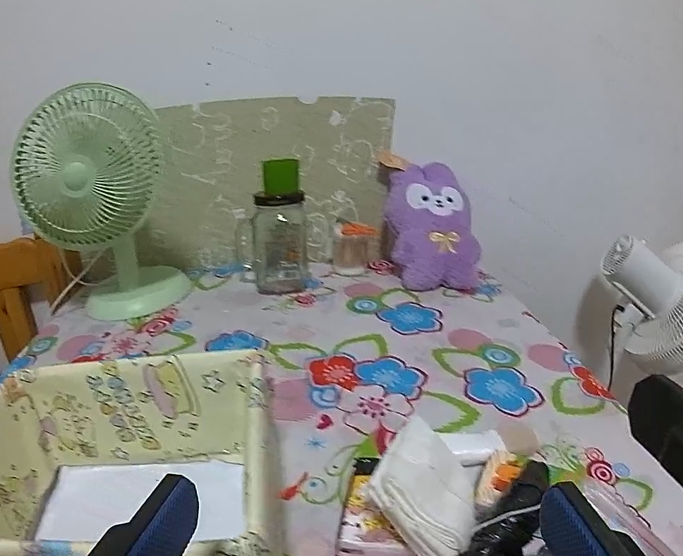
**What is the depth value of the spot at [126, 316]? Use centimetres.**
55 centimetres

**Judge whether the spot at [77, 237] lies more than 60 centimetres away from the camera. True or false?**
false

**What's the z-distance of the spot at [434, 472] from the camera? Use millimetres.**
224 millimetres

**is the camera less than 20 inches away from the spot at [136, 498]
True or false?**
true

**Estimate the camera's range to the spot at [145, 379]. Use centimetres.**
26 centimetres

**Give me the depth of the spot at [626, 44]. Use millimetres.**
649 millimetres

